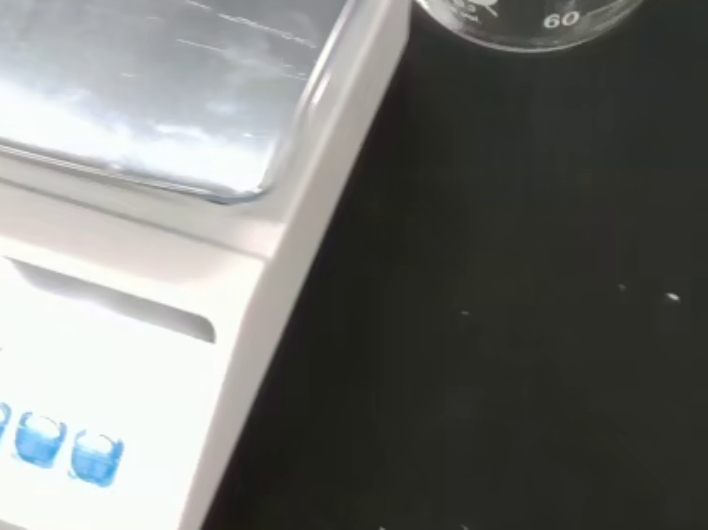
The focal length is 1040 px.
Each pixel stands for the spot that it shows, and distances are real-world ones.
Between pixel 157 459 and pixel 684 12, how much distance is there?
303 mm

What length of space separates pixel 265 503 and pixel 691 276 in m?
0.17

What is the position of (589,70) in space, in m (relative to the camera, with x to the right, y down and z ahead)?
(0.097, -0.080, 0.427)

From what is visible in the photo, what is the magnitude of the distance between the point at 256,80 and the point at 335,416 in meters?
0.11

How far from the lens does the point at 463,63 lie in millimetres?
425

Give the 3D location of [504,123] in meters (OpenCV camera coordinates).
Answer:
(0.059, -0.056, 0.409)

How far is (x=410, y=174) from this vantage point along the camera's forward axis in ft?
1.29

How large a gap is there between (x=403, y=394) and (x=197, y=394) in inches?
3.33

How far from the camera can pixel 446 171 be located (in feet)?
1.29

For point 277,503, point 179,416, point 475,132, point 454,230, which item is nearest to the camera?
point 179,416

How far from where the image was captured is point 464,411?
0.34 meters

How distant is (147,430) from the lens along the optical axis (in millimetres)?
282

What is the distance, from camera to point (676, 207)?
1.282ft

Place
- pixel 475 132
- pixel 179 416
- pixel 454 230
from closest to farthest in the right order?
1. pixel 179 416
2. pixel 454 230
3. pixel 475 132

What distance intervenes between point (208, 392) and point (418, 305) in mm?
103

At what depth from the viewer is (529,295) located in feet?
1.20

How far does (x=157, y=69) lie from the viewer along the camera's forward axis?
315 millimetres

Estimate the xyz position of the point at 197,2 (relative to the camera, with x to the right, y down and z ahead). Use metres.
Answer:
(-0.050, -0.084, 0.333)

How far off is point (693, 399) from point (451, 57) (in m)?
0.17

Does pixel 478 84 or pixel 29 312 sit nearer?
pixel 29 312

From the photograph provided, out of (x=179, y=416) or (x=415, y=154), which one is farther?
(x=415, y=154)

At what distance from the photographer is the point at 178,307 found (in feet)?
0.94

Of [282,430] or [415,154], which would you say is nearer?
[282,430]
